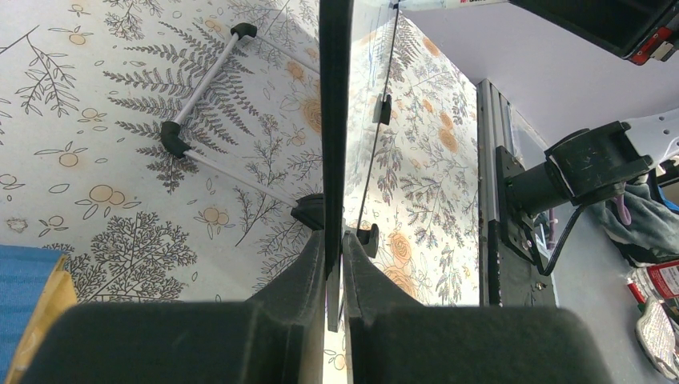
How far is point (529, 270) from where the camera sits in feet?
1.458

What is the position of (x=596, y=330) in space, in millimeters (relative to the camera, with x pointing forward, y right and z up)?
(507, 381, -200)

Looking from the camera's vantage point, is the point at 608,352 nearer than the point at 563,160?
No

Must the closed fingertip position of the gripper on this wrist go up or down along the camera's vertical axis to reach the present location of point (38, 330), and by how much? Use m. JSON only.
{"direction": "down", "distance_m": 0.032}

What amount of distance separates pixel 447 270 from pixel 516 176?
235 millimetres

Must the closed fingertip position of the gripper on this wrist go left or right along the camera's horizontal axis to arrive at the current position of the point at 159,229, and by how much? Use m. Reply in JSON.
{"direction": "left", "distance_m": 0.104}

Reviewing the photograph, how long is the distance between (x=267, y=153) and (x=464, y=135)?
1.181 feet

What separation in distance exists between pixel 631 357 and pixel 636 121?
1.276 feet

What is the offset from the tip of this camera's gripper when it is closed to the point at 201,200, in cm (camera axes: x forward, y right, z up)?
(7.3, -8.9, 1.6)

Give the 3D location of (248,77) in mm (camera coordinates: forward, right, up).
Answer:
(299, -81, 103)

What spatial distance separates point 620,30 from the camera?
0.201 metres

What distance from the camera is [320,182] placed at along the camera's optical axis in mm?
296

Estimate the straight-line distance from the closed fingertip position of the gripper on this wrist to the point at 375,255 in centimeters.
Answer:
15.2

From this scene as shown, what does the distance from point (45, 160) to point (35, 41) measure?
0.082 meters

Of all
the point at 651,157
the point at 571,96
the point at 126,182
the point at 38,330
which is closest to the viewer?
the point at 38,330

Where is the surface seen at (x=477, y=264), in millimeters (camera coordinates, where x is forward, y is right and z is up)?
(389, 155, -78)

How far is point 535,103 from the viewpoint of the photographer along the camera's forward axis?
2.365ft

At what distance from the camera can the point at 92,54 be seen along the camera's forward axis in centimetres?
22.1

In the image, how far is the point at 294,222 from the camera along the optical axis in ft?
0.853

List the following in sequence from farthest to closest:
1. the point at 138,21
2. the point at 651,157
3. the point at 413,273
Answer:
the point at 651,157
the point at 413,273
the point at 138,21

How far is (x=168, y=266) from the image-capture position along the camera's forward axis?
19.3 cm

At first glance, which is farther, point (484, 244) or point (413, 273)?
point (484, 244)

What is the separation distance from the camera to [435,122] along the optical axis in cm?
48.7

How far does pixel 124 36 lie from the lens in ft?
0.792

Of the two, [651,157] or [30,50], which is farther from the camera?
[651,157]

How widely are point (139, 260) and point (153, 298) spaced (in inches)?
0.88

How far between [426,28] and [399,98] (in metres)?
0.286
